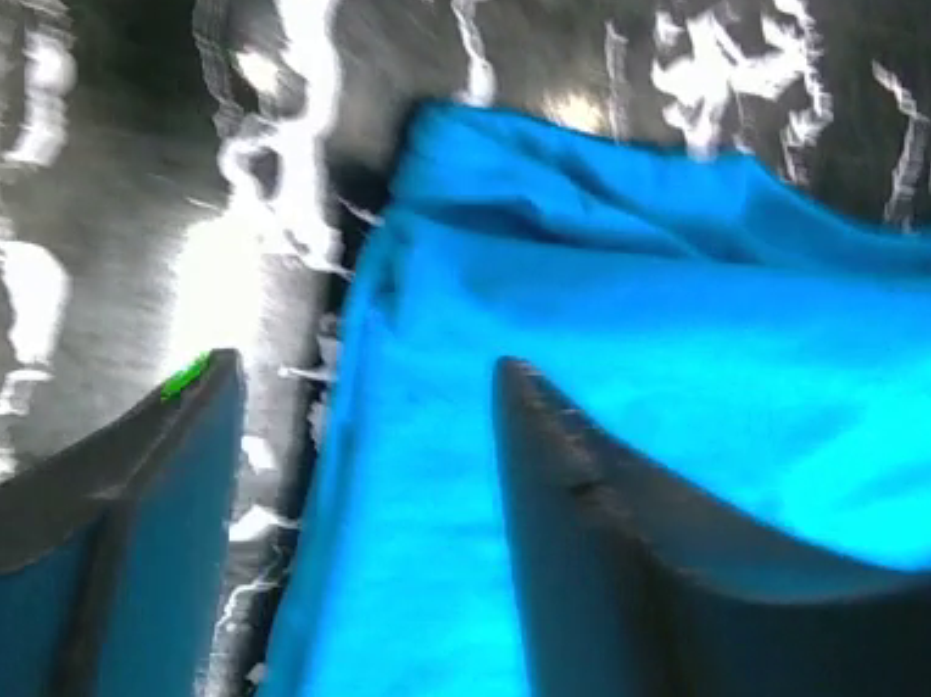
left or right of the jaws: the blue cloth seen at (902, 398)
right
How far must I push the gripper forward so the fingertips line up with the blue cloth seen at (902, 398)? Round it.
roughly 3 cm
